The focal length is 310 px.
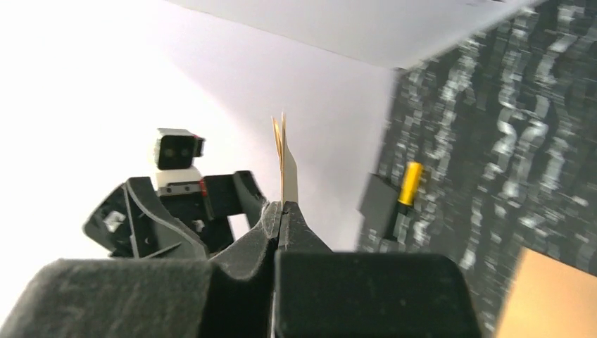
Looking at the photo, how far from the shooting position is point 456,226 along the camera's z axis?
45.1cm

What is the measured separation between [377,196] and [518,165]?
1.065 ft

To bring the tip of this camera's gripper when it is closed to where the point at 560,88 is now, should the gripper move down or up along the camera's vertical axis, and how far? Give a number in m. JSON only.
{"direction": "up", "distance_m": 0.112}

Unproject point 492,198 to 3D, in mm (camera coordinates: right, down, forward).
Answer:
(254, 35, 398)

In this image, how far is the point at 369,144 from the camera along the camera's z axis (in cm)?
83.4

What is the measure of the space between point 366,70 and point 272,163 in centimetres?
35.5

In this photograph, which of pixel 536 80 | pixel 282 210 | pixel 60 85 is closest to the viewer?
pixel 282 210

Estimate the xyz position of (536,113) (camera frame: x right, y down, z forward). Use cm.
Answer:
(28.6, -7.1, 36.4)

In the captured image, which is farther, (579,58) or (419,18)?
(419,18)

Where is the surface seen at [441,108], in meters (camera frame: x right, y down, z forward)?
(0.262, -0.118, 0.558)

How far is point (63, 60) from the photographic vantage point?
711mm

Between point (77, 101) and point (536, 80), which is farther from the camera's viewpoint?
point (77, 101)

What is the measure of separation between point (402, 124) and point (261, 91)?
14.05 inches

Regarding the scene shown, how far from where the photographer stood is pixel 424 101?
2.059 ft

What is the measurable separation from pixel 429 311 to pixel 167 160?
342 millimetres

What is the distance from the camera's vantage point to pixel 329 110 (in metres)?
0.81

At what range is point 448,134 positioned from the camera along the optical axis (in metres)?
0.52

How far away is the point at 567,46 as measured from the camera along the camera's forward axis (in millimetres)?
347

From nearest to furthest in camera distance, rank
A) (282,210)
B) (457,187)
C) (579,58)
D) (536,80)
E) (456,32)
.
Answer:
1. (282,210)
2. (579,58)
3. (536,80)
4. (457,187)
5. (456,32)

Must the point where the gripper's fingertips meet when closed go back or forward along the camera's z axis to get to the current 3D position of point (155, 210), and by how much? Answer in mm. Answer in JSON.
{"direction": "forward", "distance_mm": 119}

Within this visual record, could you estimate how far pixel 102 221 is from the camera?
0.34 metres

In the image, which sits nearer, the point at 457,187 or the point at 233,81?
the point at 457,187

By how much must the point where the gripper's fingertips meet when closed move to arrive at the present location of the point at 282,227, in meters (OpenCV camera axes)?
(0.002, 0.002, -0.044)

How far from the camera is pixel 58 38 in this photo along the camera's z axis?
70.7 cm

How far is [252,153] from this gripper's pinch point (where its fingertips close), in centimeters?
65.0

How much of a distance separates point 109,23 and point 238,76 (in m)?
0.32

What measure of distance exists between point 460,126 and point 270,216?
47.6 cm
